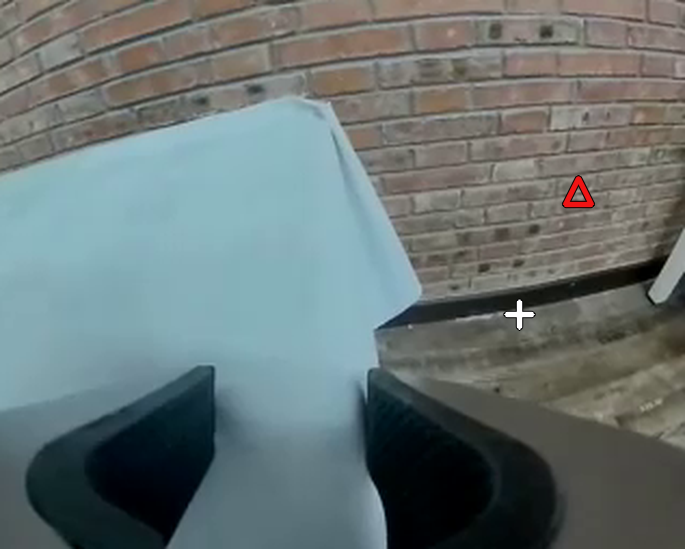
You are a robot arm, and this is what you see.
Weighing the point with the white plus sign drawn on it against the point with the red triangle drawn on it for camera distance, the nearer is the point with the red triangle drawn on it.
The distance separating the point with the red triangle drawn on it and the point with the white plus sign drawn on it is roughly 0.423 m.
